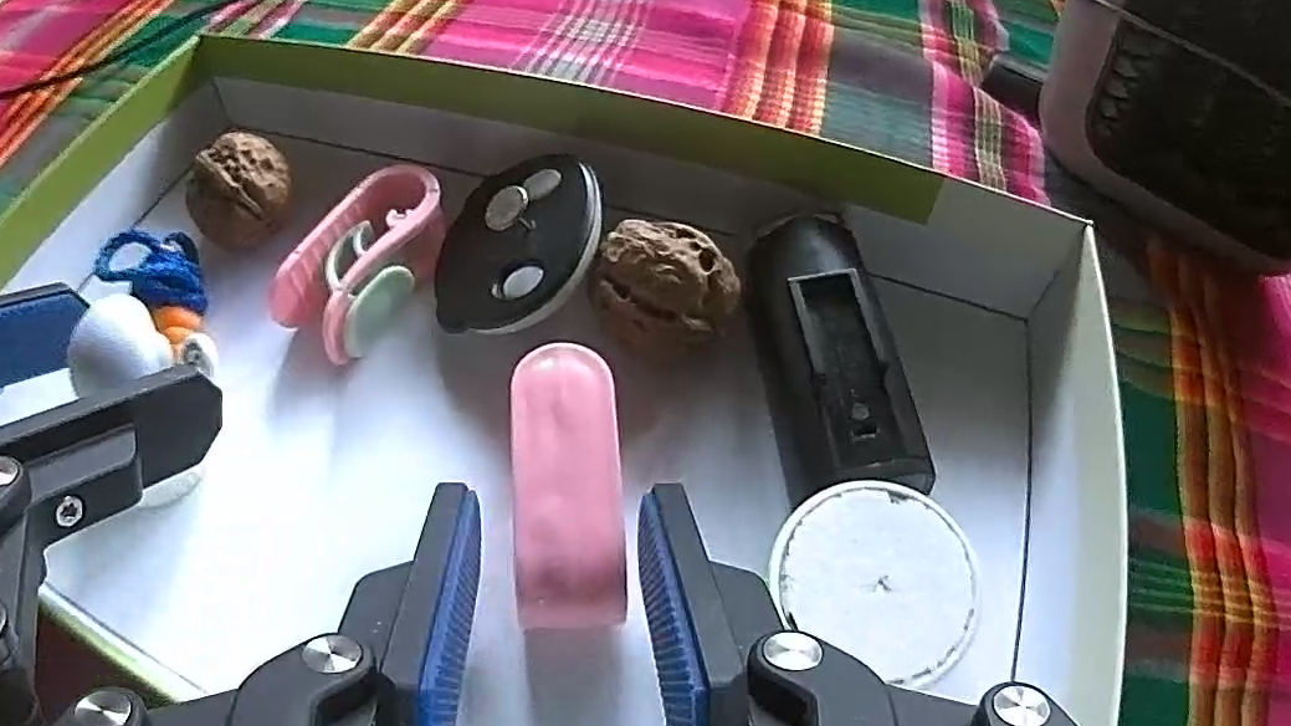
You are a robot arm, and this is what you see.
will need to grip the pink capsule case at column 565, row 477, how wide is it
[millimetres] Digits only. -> 18
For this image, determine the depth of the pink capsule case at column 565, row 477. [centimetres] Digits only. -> 12.1
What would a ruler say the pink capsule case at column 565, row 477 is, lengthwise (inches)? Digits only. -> 1.9
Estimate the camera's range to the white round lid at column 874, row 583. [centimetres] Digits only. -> 9.8
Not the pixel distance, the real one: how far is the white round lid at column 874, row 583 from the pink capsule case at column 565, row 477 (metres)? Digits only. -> 0.051
